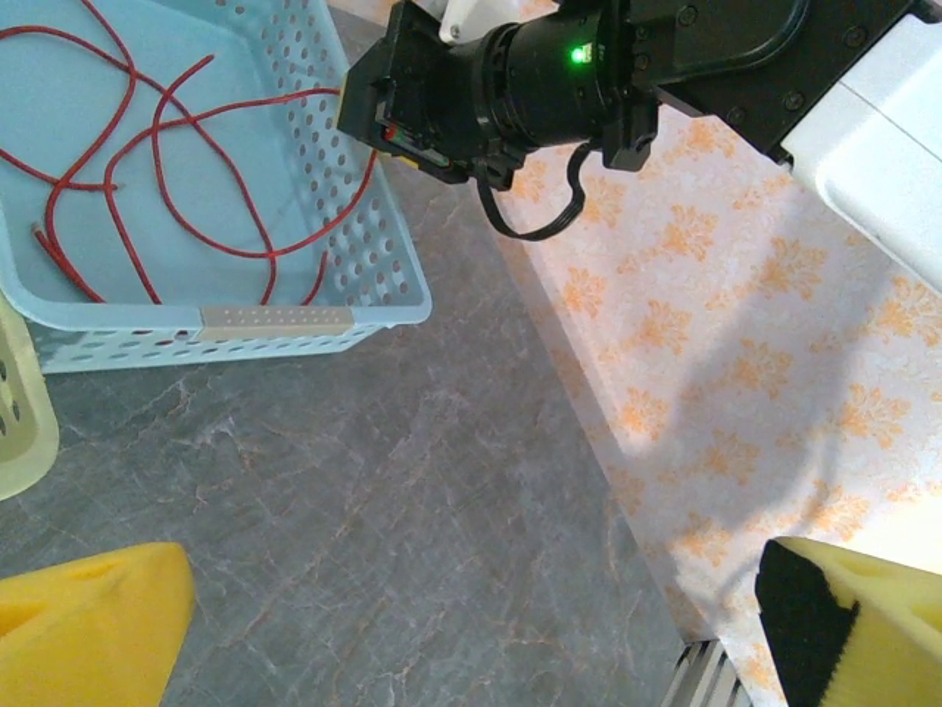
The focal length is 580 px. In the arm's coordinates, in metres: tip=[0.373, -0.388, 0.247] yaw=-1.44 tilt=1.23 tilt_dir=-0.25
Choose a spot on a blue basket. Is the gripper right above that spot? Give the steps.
Blue basket: at (275, 47)
Going straight down, the gripper lands at: (56, 679)
Gap right in the image: about -0.018 m (measured in the arm's xy plane; from this camera angle, the point appears right of the landing spot)
Gap up in the image: about 0.386 m
Image right, in the arm's axes = (cos(yaw), sin(yaw)) = (cos(-1.44), sin(-1.44)) = (0.130, -0.991)
Image up, in the arm's axes = (-sin(yaw), cos(yaw)) = (0.991, 0.130)
Move = gap right * image right + gap up * image up = -0.018 * (0.130, -0.991) + 0.386 * (0.991, 0.130) = (0.380, 0.068) m
Target = tip + move = (0.373, -0.388) + (0.380, 0.068) = (0.753, -0.320) m
Length of the move = sqrt(0.380^2 + 0.068^2) = 0.386 m
Lined up (within 0.02 m)? 0.386 >= 0.02, so no
